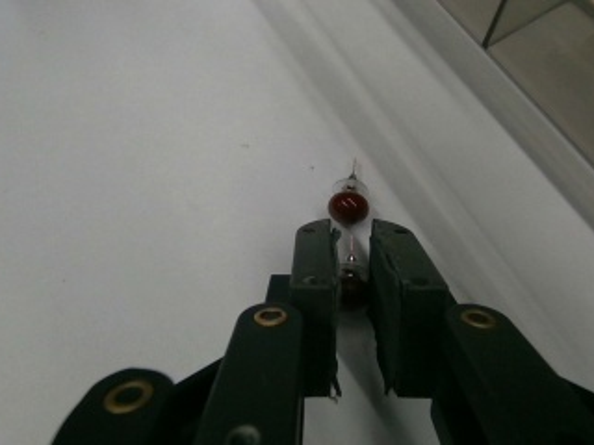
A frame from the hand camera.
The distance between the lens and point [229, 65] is 14 centimeters.
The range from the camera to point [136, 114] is 14 centimeters.
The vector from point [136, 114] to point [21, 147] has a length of 4 centimeters.
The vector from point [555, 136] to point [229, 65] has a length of 11 centimeters.
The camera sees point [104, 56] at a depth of 15 centimeters.
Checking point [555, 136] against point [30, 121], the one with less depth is point [555, 136].
